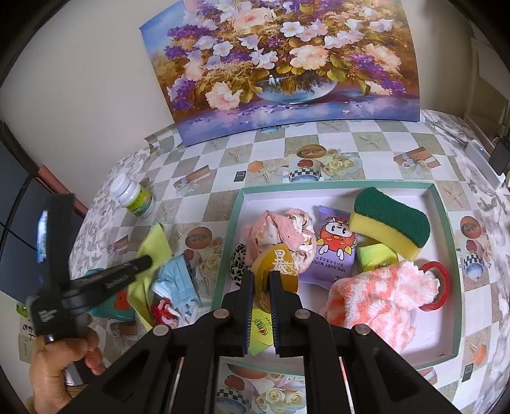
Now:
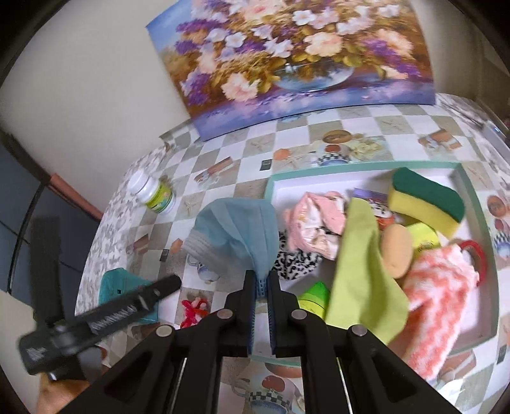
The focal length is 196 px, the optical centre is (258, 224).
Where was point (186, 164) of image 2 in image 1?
[168, 169]
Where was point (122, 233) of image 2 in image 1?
[104, 232]
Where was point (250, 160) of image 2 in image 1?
[225, 170]
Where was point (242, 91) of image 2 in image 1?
[225, 100]
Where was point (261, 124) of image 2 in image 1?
[241, 134]
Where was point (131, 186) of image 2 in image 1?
[114, 188]
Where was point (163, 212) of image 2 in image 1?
[142, 215]
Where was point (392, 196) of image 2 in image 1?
[352, 217]
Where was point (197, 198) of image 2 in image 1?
[174, 204]
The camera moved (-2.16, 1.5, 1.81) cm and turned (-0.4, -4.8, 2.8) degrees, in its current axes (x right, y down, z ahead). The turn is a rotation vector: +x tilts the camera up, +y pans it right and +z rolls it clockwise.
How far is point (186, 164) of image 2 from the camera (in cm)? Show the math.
Same point in image 1: (168, 169)
Lens distortion: too large to triangulate
Estimated depth ≈ 45.6 cm
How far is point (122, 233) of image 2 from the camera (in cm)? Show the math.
Same point in image 1: (104, 232)
Lens distortion: too large to triangulate
Estimated depth ≈ 44.7 cm
